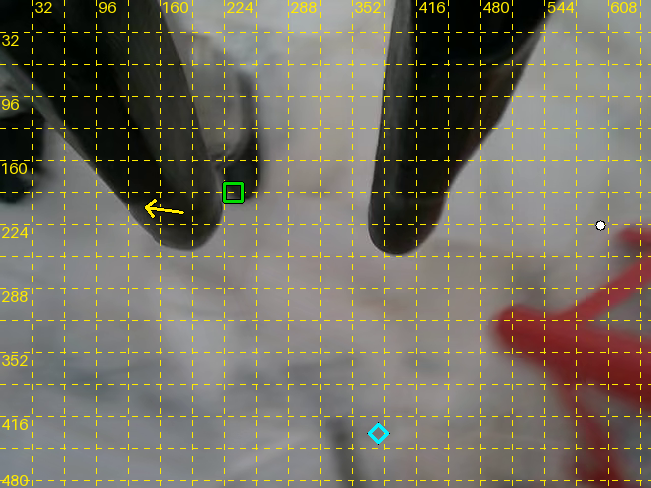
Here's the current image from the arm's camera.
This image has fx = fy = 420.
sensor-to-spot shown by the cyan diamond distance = 68.6 cm
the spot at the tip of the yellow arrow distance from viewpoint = 8.1 cm
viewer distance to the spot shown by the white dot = 72.9 cm
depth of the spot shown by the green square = 59.8 cm
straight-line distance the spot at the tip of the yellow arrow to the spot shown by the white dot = 83.7 cm
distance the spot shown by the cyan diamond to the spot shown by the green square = 46.0 cm
